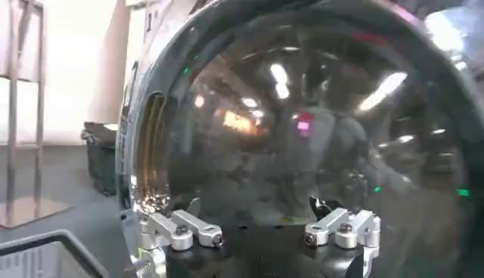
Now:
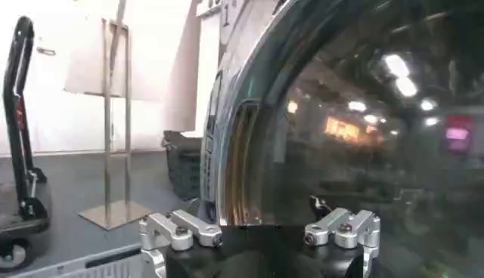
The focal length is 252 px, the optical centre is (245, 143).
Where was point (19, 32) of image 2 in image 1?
out of view
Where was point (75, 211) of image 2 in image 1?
out of view
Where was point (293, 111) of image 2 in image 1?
[200, 105]
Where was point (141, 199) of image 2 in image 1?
[54, 195]
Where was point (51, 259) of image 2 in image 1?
out of view
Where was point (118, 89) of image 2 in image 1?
[29, 72]
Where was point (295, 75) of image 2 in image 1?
[197, 78]
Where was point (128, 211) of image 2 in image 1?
[38, 208]
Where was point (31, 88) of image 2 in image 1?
out of view
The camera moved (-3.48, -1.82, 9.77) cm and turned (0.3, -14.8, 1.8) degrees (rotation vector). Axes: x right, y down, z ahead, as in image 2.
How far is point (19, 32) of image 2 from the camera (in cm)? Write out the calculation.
In image 1: out of view, so can't triangulate
Estimated depth ≈ 78.4 cm
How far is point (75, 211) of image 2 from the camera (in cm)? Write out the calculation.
In image 1: out of view, so can't triangulate
Estimated depth ≈ 142.5 cm
